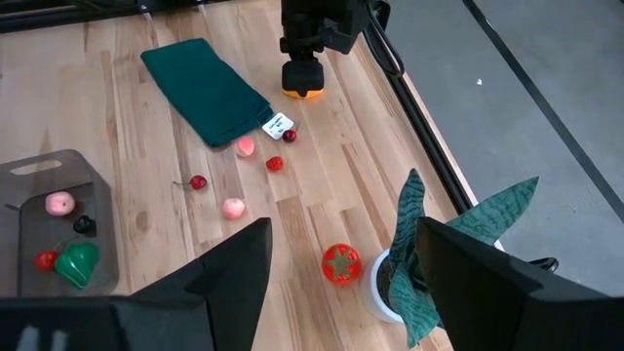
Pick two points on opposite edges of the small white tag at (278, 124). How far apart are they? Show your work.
Physical size ≈ 4.5 cm
Edges: (269, 134), (287, 117)
Size in pixels = √((287 − 269)² + (134 − 117)²) = 25 px
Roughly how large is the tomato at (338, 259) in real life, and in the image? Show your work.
Physical size ≈ 5.1 cm
Edges: (332, 247), (350, 282)
Size in pixels = √((350 − 332)² + (282 − 247)²) = 39 px
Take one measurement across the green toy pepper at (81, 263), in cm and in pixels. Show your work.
Physical size ≈ 4.1 cm
Edges: (65, 251), (92, 271)
Size in pixels = √((92 − 65)² + (271 − 251)²) = 34 px
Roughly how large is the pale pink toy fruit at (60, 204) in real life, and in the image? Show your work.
Physical size ≈ 3.4 cm
Edges: (60, 191), (60, 215)
Size in pixels = 215 − 191 = 24 px
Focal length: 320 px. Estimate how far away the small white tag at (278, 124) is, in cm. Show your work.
Distance from the camera = focal length × physical size / size in pixels = 320 × 4.5 / 25 = 57.6 cm
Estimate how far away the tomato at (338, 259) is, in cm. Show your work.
Distance from the camera = focal length × physical size / size in pixels = 320 × 5.1 / 39 = 41.8 cm
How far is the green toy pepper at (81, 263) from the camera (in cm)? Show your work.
Distance from the camera = focal length × physical size / size in pixels = 320 × 4.1 / 34 = 38.6 cm
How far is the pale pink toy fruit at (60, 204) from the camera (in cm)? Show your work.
Distance from the camera = focal length × physical size / size in pixels = 320 × 3.4 / 24 = 45.3 cm
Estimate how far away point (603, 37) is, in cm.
217.3
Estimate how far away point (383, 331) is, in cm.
43.3
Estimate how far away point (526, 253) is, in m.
1.471
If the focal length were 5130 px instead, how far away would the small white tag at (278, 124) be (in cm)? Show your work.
Distance from the camera = focal length × physical size / size in pixels = 5130 × 4.5 / 25 = 923.4 cm
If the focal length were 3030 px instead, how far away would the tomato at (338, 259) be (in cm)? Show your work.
Distance from the camera = focal length × physical size / size in pixels = 3030 × 5.1 / 39 = 396.2 cm
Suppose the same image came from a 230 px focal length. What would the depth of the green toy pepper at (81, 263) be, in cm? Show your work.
Distance from the camera = focal length × physical size / size in pixels = 230 × 4.1 / 34 = 27.7 cm
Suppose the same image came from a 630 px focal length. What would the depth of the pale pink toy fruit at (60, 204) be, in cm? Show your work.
Distance from the camera = focal length × physical size / size in pixels = 630 × 3.4 / 24 = 89.2 cm
